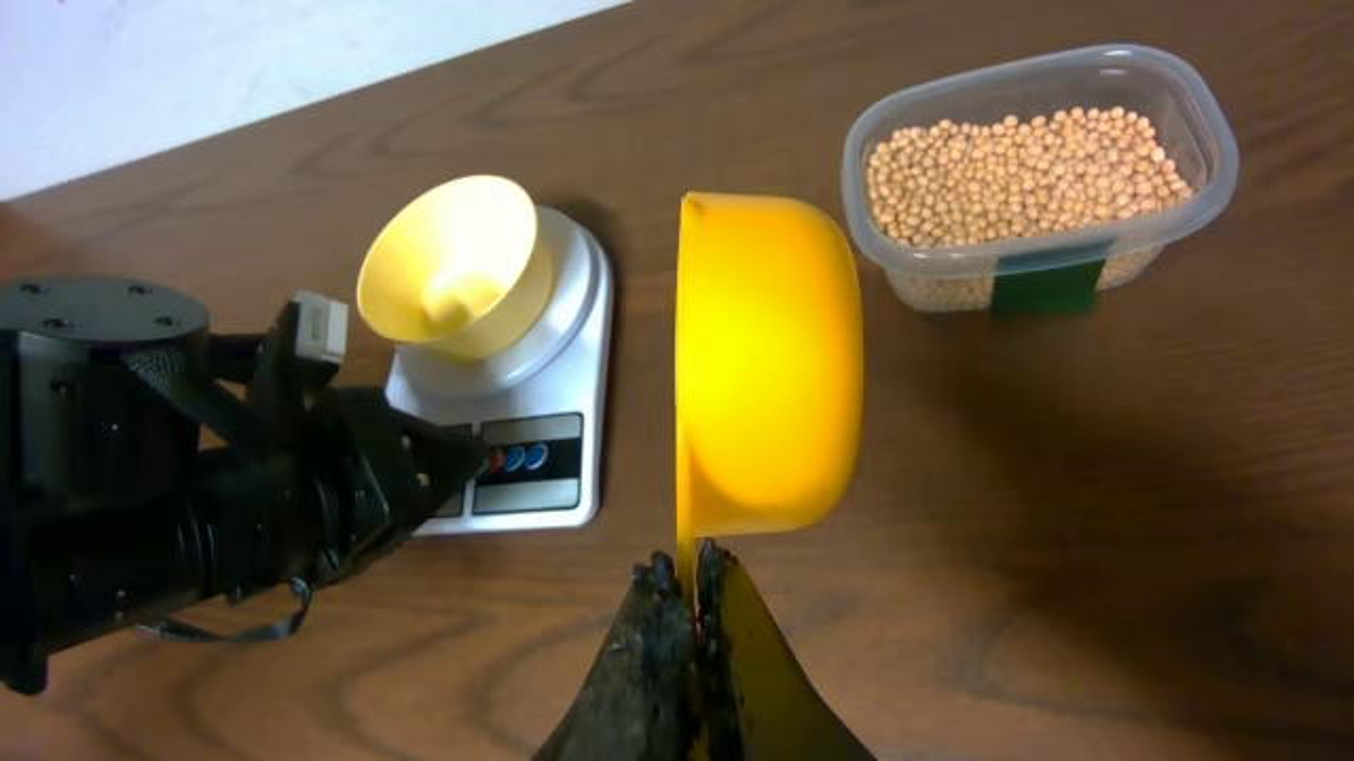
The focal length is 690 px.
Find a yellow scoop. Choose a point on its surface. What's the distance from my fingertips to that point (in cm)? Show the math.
Where the fingertips would meet: at (668, 629), depth ≈ 9.5 cm
Yellow scoop: at (769, 288), depth ≈ 9.9 cm
Ahead = object depth − fingertip depth = 9.9 − 9.5 = 0.4 cm
Right of the fingertips ≈ 1.4 cm
Down from the fingertips ≈ -4.8 cm
Distance = √(ahead² + right² + down²) = √(0.4² + 1.4² + (-4.8)²) = 5.0 cm
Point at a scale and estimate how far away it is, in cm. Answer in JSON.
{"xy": [523, 394], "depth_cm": 40.6}
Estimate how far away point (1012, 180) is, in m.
0.339
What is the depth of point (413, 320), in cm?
41.9
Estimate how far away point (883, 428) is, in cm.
35.1
